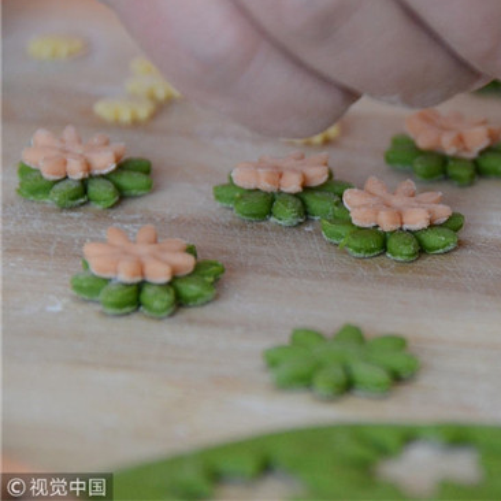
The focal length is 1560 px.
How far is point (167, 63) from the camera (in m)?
0.265
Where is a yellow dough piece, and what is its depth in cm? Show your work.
Pixel: (125, 110)
Opposite edges: (93, 108), (153, 110)
Size in pixels = √((153 − 93)² + (110 − 108)²) = 60 px
Actual size ≈ 1.4 cm
Distance from the camera = focal length × actual size ÷ size in pixels = 1560 × 1.4 ÷ 60 = 36.4 cm
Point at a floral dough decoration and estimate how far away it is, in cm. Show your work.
Pixel: (145, 274)
Opposite edges: (75, 274), (219, 278)
Size in pixels = √((219 − 75)² + (278 − 274)²) = 144 px
Actual size ≈ 2.6 cm
Distance from the camera = focal length × actual size ÷ size in pixels = 1560 × 2.6 ÷ 144 = 28.2 cm
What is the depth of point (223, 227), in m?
0.307
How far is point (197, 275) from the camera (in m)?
0.282
